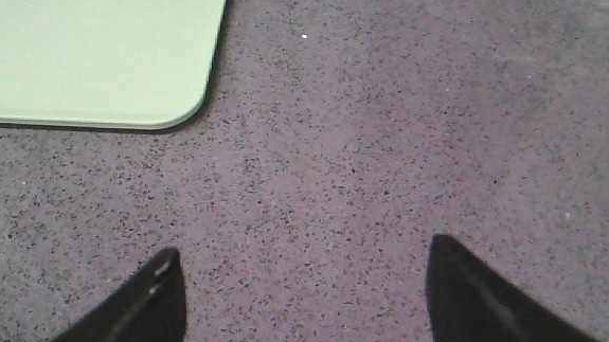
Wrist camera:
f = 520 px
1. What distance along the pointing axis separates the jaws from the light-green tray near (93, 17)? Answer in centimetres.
35.4 centimeters
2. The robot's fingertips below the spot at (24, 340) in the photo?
no
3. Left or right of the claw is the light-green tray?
left
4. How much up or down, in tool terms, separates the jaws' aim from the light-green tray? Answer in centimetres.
up: 1.0 centimeters
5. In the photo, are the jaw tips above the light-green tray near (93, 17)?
no
